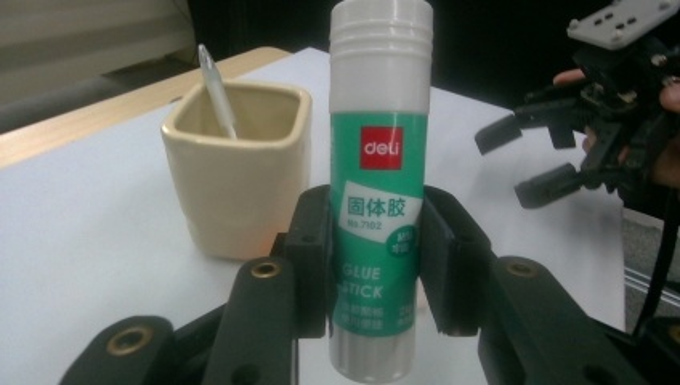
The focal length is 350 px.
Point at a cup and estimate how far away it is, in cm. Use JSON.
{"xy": [239, 178], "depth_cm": 20.1}
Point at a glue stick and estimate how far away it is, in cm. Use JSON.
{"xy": [380, 28], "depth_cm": 8.1}
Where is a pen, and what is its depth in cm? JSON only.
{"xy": [210, 72], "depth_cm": 22.5}
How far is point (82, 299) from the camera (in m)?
0.227
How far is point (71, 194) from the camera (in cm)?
29.6
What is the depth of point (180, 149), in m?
0.191
